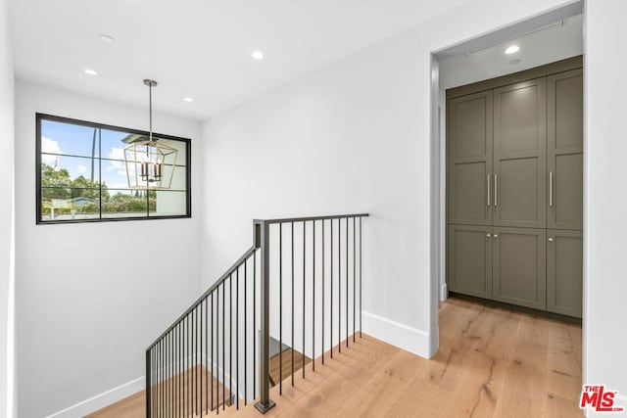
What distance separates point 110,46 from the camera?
242cm

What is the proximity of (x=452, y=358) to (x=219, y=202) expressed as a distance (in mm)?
3421

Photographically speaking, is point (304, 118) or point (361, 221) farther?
point (304, 118)

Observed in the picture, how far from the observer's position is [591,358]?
1421mm

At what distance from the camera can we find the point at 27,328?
10.5 ft

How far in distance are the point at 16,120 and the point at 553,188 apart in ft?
17.9

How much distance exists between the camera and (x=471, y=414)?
4.82 feet

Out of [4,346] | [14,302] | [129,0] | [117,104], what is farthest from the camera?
[117,104]

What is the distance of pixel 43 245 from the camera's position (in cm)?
329

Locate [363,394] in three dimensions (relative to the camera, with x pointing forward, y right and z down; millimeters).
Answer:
(1642, 289, 1062)

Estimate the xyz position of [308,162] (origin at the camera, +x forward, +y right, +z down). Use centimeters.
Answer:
(289, -5, -46)

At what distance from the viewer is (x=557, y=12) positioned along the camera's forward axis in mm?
1609

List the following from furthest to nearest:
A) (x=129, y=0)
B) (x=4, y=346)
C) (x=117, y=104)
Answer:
(x=117, y=104) > (x=129, y=0) > (x=4, y=346)

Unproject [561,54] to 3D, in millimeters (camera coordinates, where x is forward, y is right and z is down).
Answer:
(2461, 2136, -1331)

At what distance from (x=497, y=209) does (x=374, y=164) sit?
1559 millimetres

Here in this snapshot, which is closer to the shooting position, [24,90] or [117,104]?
[24,90]

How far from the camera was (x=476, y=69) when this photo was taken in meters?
2.77

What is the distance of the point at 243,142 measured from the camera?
148 inches

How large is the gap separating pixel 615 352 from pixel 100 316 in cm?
484

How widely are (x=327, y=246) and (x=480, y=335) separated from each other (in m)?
1.46

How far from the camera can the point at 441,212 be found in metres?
3.17

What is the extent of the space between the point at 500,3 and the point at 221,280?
249 cm

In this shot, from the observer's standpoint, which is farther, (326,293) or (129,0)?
(326,293)
